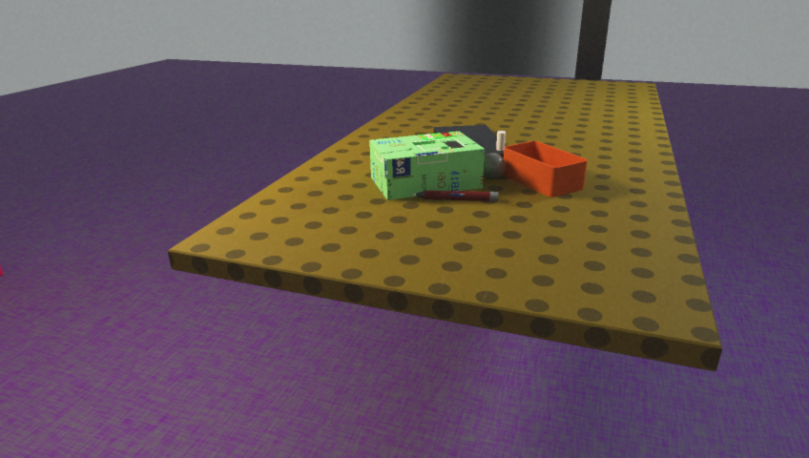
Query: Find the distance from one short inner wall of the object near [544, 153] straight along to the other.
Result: 119mm
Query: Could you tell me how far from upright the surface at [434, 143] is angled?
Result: 87 degrees
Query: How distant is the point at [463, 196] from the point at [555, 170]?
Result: 141mm
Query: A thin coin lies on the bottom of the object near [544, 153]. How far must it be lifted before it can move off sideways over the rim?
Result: 45mm
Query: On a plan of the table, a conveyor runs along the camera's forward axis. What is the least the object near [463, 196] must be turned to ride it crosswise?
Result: 6 degrees
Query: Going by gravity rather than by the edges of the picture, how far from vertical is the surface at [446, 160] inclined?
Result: 0 degrees
